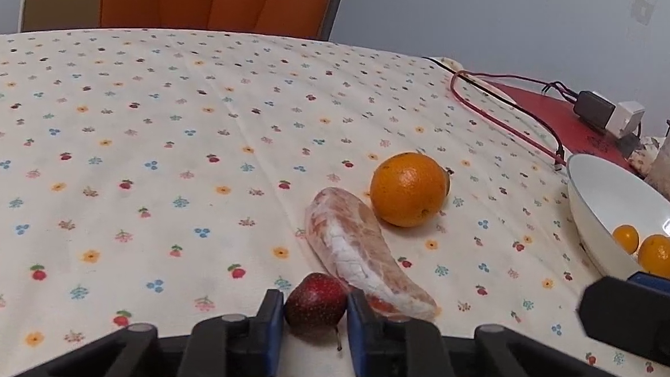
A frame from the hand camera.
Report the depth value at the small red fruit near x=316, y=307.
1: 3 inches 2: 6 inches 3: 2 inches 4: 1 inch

2

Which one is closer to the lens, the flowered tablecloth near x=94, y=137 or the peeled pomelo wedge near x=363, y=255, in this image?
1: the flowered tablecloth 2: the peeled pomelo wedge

2

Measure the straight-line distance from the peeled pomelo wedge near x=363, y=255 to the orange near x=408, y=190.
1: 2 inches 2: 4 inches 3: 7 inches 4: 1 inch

1

